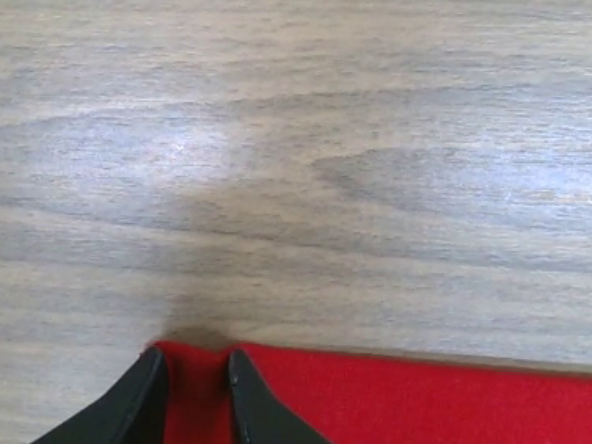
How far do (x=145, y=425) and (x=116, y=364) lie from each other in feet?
0.167

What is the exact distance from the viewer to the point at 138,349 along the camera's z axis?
149mm

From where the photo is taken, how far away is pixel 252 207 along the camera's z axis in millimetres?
145

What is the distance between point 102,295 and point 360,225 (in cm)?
6.4

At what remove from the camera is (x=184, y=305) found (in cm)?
14.8

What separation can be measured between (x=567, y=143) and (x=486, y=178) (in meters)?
0.019

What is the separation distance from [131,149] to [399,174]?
6.2 cm

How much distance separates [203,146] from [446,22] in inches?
2.31

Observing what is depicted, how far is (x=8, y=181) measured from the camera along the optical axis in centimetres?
14.1

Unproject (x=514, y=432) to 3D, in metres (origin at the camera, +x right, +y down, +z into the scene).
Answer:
(0.053, 0.052, 0.152)

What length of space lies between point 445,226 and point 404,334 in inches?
1.08

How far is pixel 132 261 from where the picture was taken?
0.145 metres

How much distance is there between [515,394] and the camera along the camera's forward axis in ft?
0.498

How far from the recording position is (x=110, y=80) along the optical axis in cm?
13.9

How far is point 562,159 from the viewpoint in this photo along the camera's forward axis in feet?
0.480

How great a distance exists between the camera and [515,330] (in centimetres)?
15.2

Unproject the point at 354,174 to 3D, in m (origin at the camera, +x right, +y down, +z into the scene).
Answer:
(0.013, -0.010, 0.145)

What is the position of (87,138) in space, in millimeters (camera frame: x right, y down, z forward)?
(-49, -19, 141)
